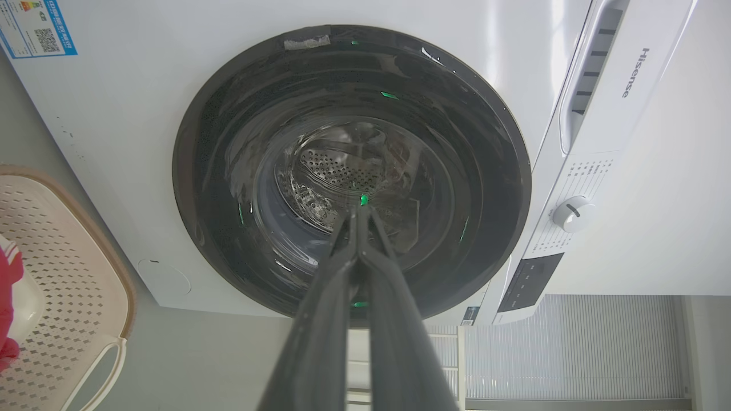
**Question:** Find which of the basket located at <62, 273> and the spot at <96, 15> lies farther from the camera. Answer in a sentence.
**Answer:** I'd go with the basket located at <62, 273>.

**Question:** depth of the spot at <496, 304>
Use meters. Tell me briefly.
**Answer:** Depth: 0.591 m.

**Question:** Nearer to camera: the spot at <531, 87>, or the spot at <81, 107>? Answer in a sentence.
**Answer:** The spot at <531, 87> is closer.

**Question:** Tell me the distance between the camera and the spot at <630, 121>. Use meters. Tell me briefly.
**Answer:** Estimated at 0.378 m.

**Question:** Range to the spot at <86, 328>, in meters? Tell me briefly.
**Answer:** Approximately 0.415 m.

